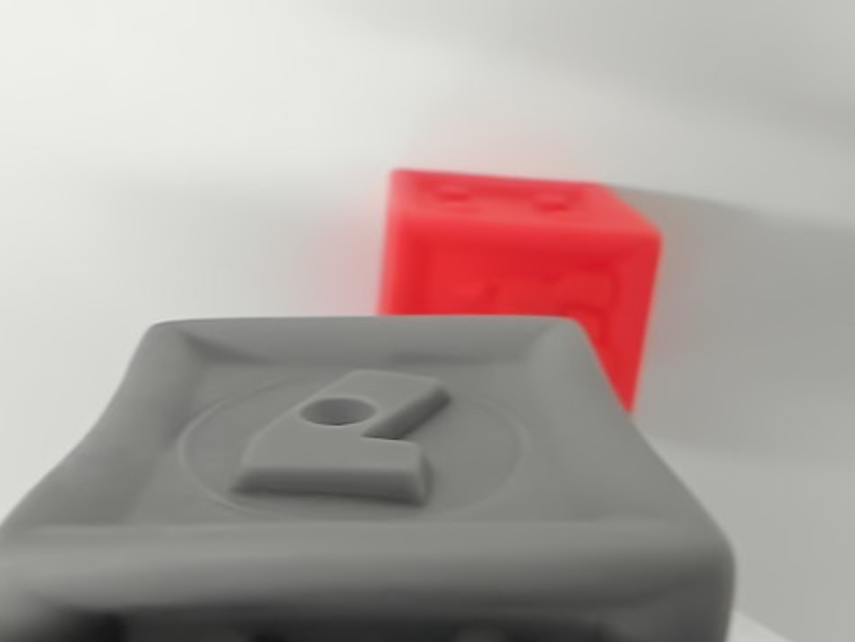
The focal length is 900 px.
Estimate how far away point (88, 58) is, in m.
0.22
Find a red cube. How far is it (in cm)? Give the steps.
Pixel: (480, 245)
Endpoints: (385, 255), (650, 302)
Size in the image = sqrt((650 - 385)^2 + (302 - 255)^2) = 269 px
Actual size ≈ 5.4 cm
Depth = focal length * actual size / size in the image = 900 * 5.4 / 269 = 18.1 cm
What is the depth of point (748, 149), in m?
0.23
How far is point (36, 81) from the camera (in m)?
0.22
